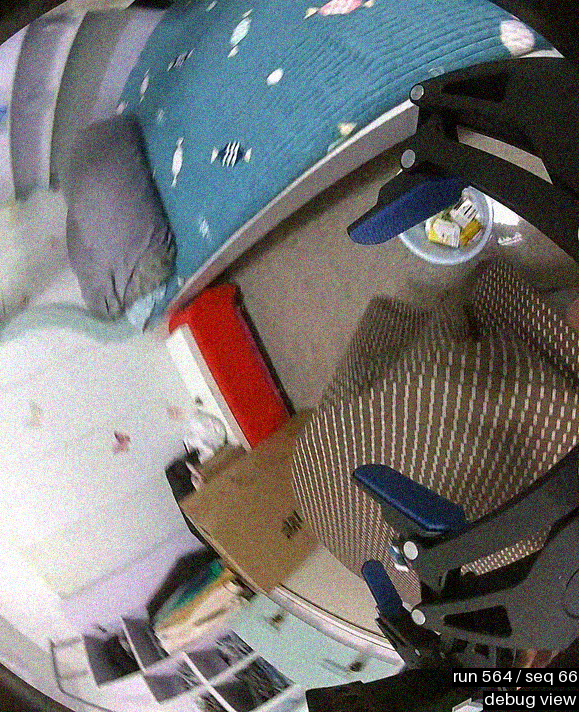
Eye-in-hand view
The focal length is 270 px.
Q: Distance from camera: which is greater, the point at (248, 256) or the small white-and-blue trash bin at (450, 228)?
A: My answer is the point at (248, 256).
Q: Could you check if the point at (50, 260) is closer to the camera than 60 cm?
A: nope
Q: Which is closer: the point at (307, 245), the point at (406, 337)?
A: The point at (406, 337) is nearer.
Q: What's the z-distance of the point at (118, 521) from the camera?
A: Its depth is about 110.2 cm.
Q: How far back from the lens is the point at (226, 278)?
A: 147.7 cm or so.
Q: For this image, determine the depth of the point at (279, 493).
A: Looks like 94.0 cm.
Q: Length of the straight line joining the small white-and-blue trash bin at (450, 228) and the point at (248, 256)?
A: Best guess: 94.4 cm.
